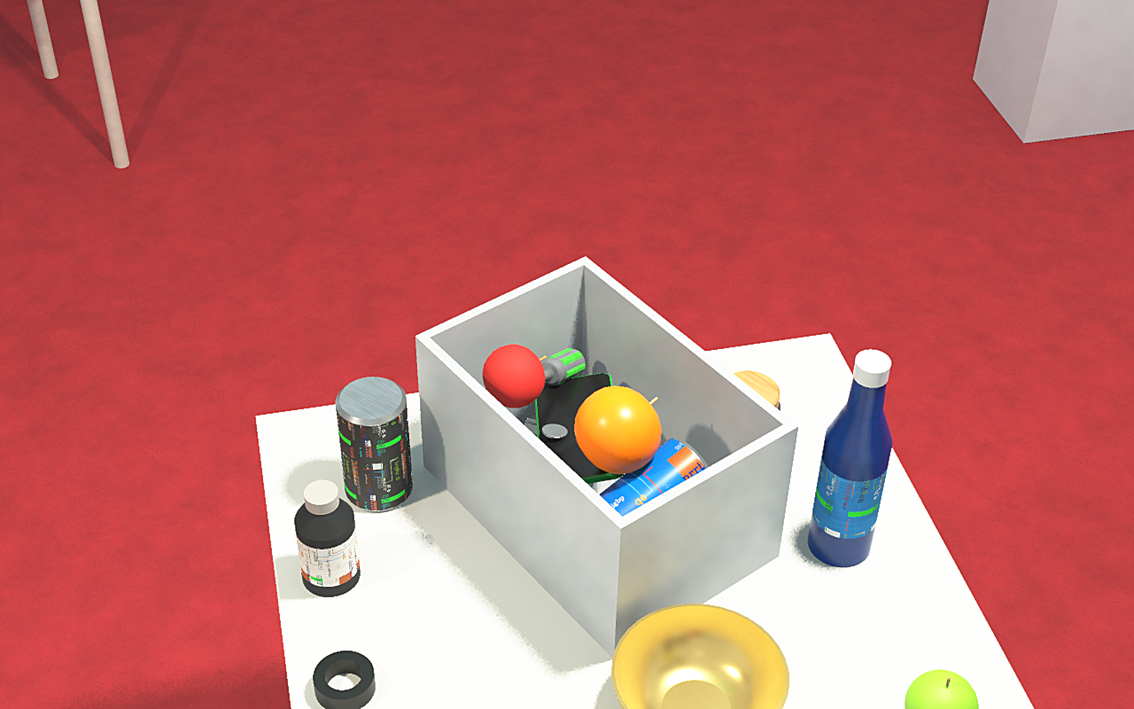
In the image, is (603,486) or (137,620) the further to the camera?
(137,620)

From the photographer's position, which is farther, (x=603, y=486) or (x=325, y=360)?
(x=325, y=360)

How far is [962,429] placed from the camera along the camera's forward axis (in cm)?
252.4

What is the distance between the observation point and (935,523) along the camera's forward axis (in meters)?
2.371

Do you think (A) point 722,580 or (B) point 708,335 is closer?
(A) point 722,580

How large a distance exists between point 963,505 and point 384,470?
1191 millimetres

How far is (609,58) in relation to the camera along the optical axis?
3357 mm

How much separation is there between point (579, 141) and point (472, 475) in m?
1.715

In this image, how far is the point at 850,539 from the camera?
1.466 m

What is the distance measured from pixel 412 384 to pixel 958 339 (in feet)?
3.012

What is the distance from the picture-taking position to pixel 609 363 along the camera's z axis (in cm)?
159.4

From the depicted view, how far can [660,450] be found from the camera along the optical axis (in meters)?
1.434

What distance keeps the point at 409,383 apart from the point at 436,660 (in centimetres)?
121.2

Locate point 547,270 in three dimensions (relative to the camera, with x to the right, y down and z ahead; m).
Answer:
(-0.034, -0.148, 2.814)

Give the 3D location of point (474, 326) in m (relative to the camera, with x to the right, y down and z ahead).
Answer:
(-0.087, -0.026, 1.503)

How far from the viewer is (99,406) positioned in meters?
2.536

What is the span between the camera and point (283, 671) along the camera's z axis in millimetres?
2151
